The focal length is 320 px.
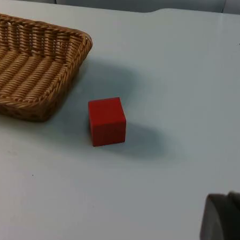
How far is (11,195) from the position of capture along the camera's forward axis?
42.8cm

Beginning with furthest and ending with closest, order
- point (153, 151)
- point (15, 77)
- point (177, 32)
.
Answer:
point (177, 32), point (15, 77), point (153, 151)

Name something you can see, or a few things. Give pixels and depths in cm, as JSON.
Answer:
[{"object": "cube", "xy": [106, 121], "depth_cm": 45.7}, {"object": "basket", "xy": [8, 63], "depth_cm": 61.4}]

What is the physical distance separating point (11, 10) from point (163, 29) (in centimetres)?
35.2

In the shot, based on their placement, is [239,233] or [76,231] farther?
[76,231]

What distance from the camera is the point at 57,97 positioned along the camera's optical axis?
53.2cm

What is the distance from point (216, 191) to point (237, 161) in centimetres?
6.4

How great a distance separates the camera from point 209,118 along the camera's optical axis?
53.1cm

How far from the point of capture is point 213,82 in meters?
0.594

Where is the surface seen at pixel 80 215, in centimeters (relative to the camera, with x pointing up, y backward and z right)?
(-12.2, -41.0, -5.1)

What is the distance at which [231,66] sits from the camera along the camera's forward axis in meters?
0.626

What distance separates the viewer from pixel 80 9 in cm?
76.2

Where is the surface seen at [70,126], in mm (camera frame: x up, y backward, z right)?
(-10, -515, -79)

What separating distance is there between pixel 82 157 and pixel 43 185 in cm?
6.9

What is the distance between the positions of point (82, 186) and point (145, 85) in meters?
0.233

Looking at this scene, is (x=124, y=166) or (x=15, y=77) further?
(x=15, y=77)

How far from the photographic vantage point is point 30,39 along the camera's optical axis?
616 mm

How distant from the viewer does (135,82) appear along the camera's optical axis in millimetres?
591
